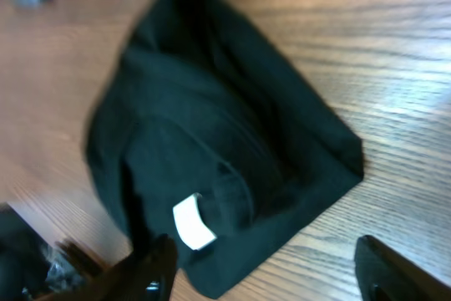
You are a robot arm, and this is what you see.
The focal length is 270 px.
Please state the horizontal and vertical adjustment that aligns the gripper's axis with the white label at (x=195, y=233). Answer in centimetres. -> left by 4.8 centimetres / down by 5.8 centimetres
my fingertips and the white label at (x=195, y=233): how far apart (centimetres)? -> 10.5 centimetres
